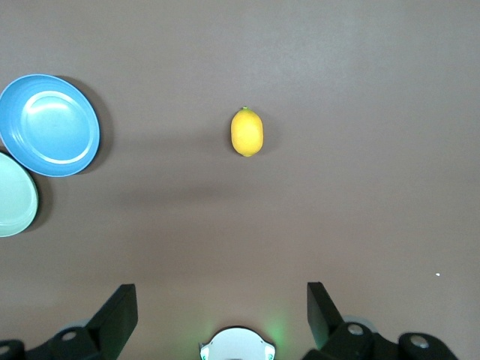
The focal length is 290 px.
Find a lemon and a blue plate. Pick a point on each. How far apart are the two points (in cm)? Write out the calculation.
Lemon: pixel (247, 127), depth: about 51.4 cm
Blue plate: pixel (49, 123), depth: about 56.9 cm
Difference across the image: about 39.3 cm
Depth difference = 56.9 - 51.4 = 5.5 cm
Distance = sqrt(difference across the image^2 + depth difference^2) = sqrt(39.3^2 + 5.5^2) = 39.7 cm
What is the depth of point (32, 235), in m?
0.656
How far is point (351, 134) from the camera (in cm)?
57.1
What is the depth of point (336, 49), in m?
0.526
